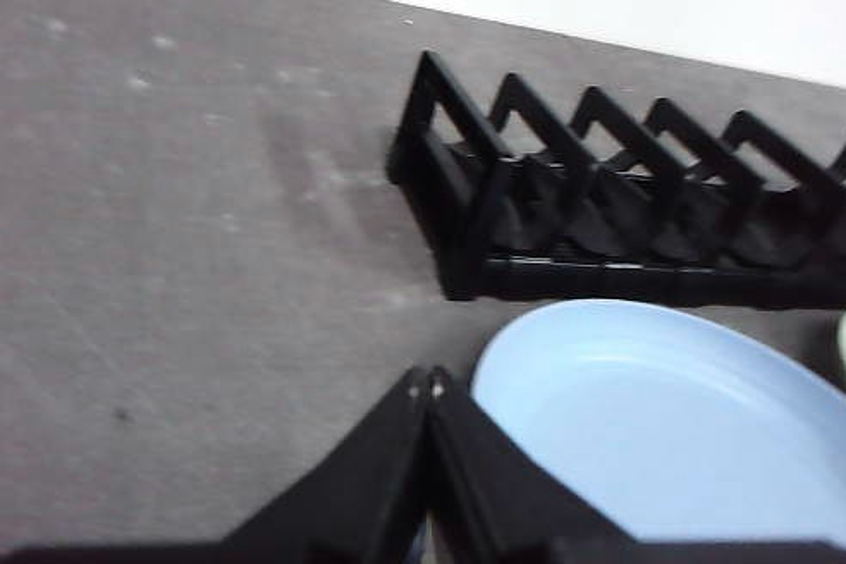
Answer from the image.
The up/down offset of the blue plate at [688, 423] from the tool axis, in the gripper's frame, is 4.8 inches down.
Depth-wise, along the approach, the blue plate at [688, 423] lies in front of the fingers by 6.7 inches.
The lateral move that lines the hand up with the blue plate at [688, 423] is 4.4 inches right.
